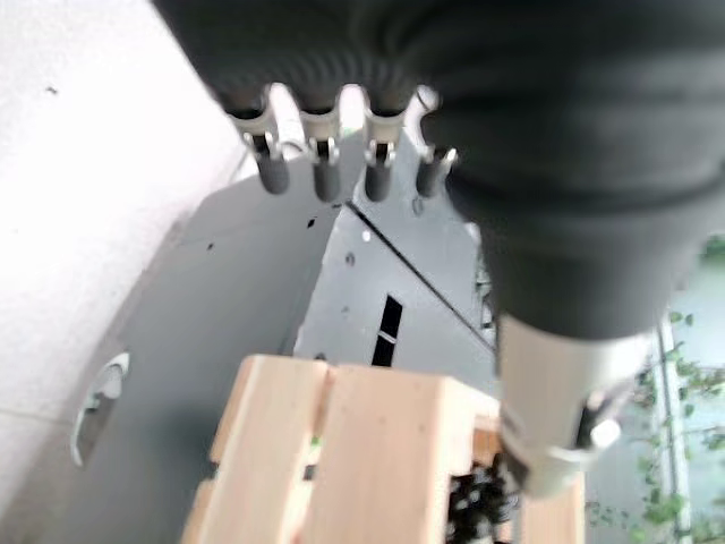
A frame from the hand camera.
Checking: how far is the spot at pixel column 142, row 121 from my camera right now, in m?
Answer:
Approx. 0.563 meters
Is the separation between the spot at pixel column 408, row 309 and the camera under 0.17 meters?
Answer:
No
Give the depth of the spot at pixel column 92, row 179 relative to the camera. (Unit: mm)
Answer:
Approx. 505 millimeters
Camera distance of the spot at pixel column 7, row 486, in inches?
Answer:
Approx. 16.1 inches
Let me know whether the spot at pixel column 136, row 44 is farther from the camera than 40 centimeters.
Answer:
Yes
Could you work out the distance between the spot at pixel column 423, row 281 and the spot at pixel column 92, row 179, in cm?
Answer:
Approx. 48.8 centimeters
